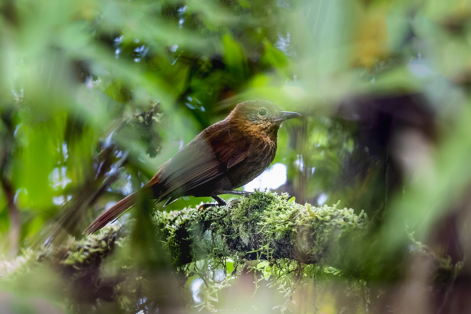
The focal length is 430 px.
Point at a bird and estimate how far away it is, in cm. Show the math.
Position in the image: (212, 160)
Edge pixels: (86, 234), (297, 113)
Size in the image = √((297 − 86)² + (234 − 113)²) = 243 px
Physical size ≈ 19.8 cm
Depth = focal length × physical size ÷ size in the image = 430 × 19.8 ÷ 243 = 35.0 cm
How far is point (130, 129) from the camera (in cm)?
36.0
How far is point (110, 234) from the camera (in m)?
0.347
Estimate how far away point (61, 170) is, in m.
0.373
